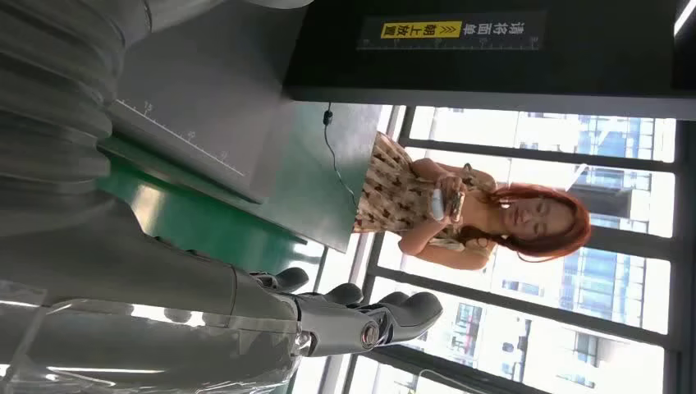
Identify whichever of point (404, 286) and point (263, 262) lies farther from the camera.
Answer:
Point (404, 286)
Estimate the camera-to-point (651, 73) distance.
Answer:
28.9 centimeters
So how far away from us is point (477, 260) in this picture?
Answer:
110.3 centimeters
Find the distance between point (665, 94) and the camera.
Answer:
28.5 centimeters
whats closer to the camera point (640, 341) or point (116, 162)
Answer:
Point (116, 162)
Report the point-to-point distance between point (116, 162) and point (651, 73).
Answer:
46.0 centimeters
